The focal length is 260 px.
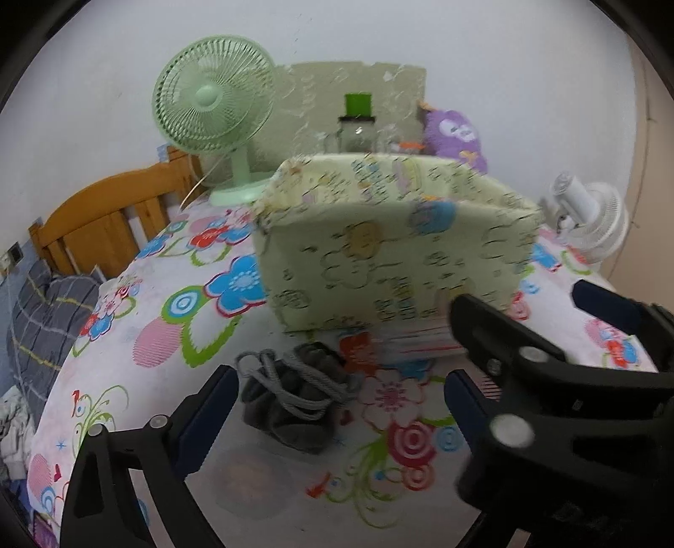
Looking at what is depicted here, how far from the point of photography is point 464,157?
0.441 m

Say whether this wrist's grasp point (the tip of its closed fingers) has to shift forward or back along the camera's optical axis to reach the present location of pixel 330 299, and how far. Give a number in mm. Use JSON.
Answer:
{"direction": "forward", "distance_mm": 36}

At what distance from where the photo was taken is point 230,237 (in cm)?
32.7

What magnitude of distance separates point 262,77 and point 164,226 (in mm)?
504

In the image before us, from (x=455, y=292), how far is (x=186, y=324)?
224mm

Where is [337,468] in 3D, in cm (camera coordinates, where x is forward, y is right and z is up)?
(11.8, -0.1, -9.4)

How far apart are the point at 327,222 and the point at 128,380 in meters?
0.202

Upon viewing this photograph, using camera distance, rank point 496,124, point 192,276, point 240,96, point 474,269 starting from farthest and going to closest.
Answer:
point 496,124 → point 240,96 → point 192,276 → point 474,269

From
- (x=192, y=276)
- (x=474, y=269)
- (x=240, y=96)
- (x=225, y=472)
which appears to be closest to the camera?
(x=225, y=472)

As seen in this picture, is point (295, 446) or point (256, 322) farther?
point (256, 322)

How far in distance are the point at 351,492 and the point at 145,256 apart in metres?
0.401

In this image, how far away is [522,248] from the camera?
15.1 centimetres

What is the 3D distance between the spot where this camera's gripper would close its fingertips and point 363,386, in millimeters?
39

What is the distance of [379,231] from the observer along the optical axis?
0.137 metres

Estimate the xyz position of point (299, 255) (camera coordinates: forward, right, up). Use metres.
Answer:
(0.142, -0.022, 0.022)

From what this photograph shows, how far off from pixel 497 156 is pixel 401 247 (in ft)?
2.255

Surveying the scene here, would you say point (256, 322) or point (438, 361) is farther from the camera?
point (256, 322)

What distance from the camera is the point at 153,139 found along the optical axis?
1.481ft

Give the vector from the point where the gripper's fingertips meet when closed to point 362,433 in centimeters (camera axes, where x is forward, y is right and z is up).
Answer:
(0.3, 1.3, -4.5)

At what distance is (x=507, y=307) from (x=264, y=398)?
19.9cm

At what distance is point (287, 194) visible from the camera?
8.23 inches

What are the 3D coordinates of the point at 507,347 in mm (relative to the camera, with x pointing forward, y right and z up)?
(64, 50, -16)

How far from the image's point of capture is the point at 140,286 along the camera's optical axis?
252mm

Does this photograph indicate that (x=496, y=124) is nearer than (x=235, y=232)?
No

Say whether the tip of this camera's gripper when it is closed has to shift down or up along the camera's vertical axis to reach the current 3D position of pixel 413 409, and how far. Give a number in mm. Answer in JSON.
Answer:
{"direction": "down", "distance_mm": 35}

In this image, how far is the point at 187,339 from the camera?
19.1 cm

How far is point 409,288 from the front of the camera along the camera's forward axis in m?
0.167
